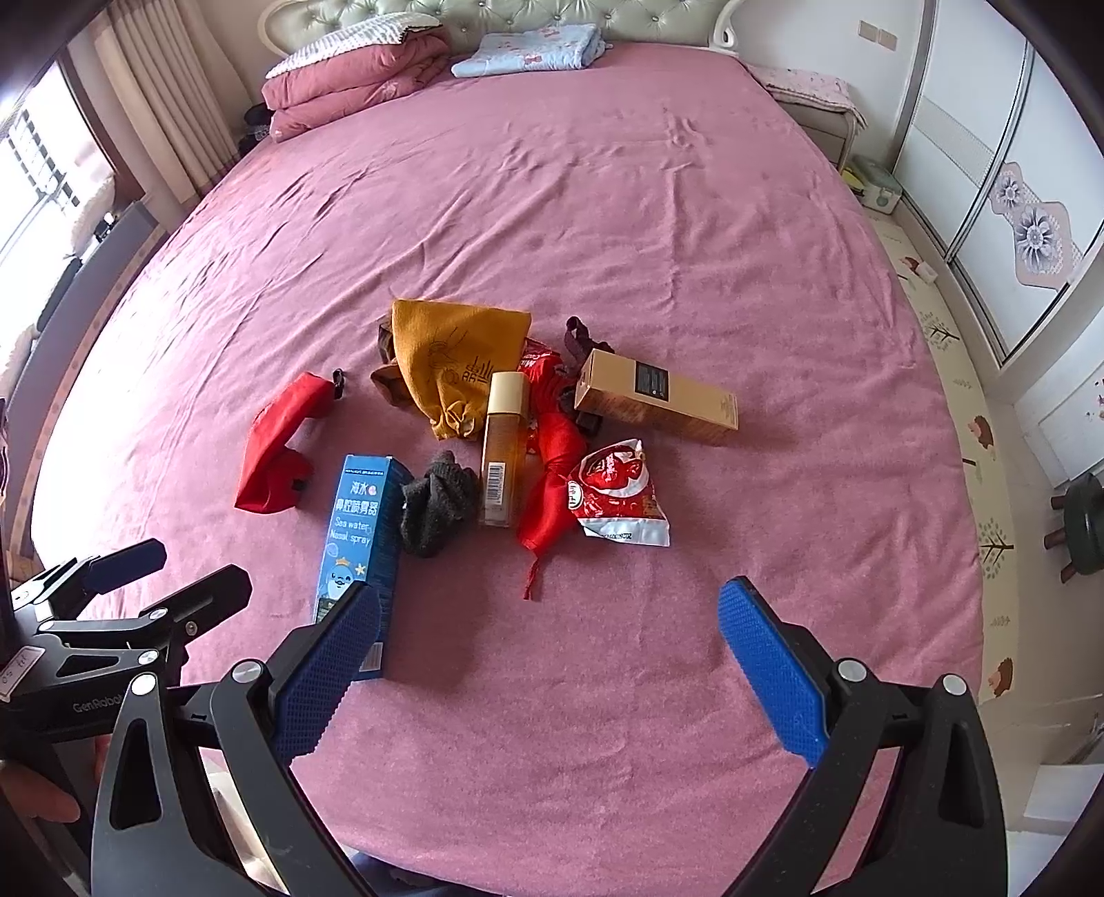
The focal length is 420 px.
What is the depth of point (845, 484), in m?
0.307
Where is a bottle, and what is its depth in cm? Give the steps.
Pixel: (508, 406)
Edges: (498, 525), (511, 372)
Apparent size = sqrt((511 - 498)^2 + (525 - 372)^2) = 154 px
Actual size ≈ 11.9 cm
Distance from the camera = focal length * actual size / apparent size = 420 * 11.9 / 154 = 32.5 cm
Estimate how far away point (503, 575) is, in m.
0.313
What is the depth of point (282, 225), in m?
0.625
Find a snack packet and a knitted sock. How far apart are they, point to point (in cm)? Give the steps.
Snack packet: at (611, 493), depth ≈ 29.2 cm
Knitted sock: at (442, 499), depth ≈ 29.3 cm
Difference across the image ≈ 11.9 cm
Depth difference = 29.3 - 29.2 = 0.1 cm
Distance = sqrt(difference across the image^2 + depth difference^2) = sqrt(11.9^2 + 0.1^2) = 11.9 cm
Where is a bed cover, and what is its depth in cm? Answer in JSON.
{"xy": [580, 740], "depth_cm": 25.5}
